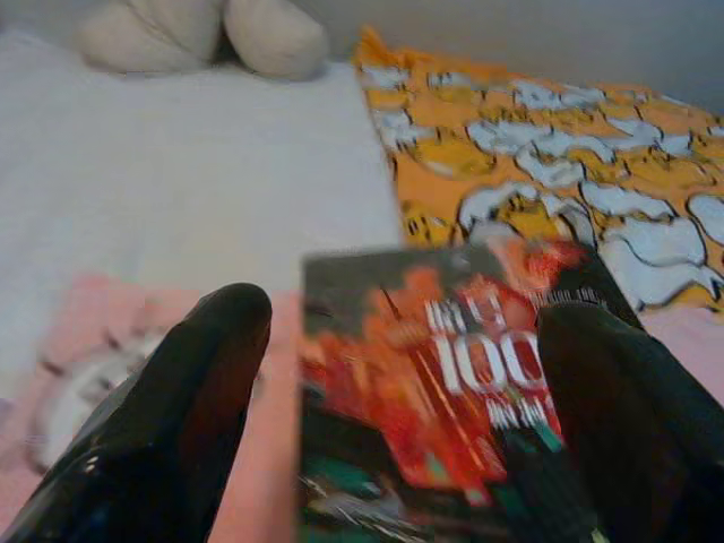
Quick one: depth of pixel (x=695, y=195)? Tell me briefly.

Pixel (x=695, y=195) appears at a camera distance of 24.8 inches.

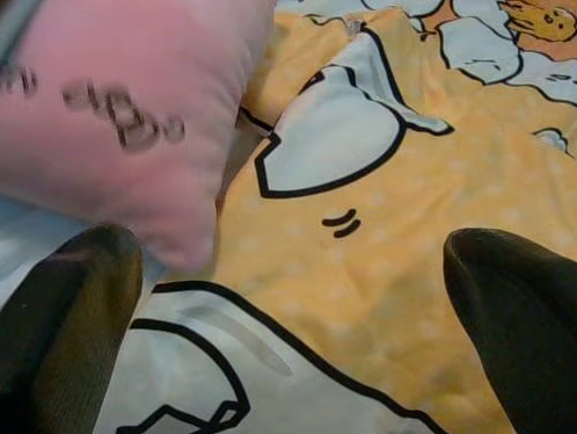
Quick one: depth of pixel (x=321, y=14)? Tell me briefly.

Pixel (x=321, y=14) appears at a camera distance of 20.3 inches.

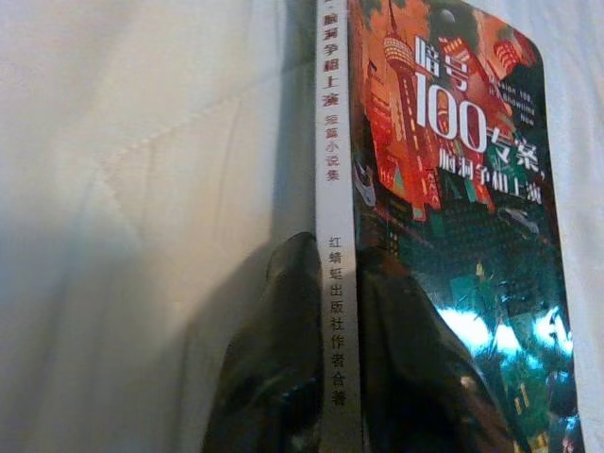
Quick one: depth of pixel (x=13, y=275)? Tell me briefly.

Pixel (x=13, y=275) appears at a camera distance of 3.0 inches.

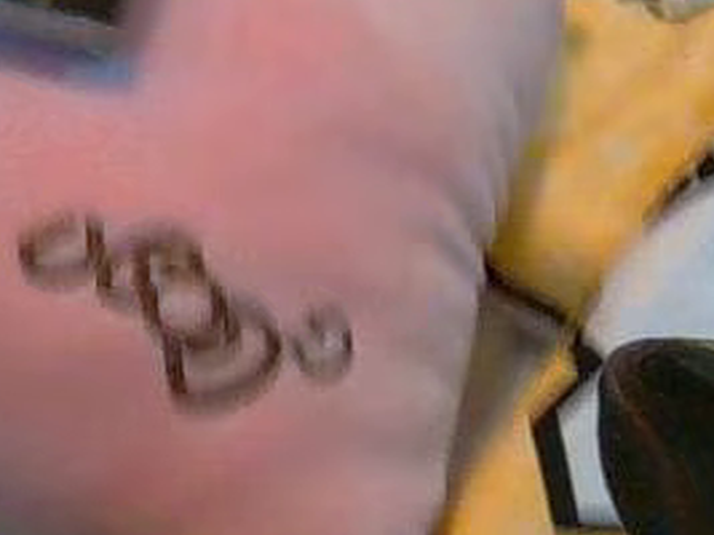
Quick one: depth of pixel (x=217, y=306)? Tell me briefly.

Pixel (x=217, y=306) appears at a camera distance of 7.6 inches.

